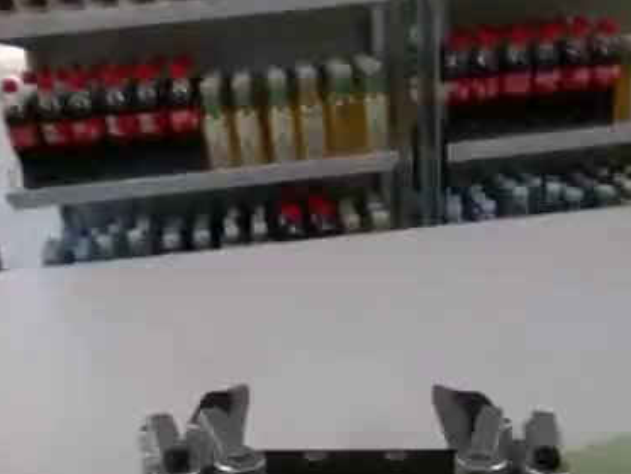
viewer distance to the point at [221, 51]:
5 ft.
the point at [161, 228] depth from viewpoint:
5 ft.
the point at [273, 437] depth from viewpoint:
1 ft.
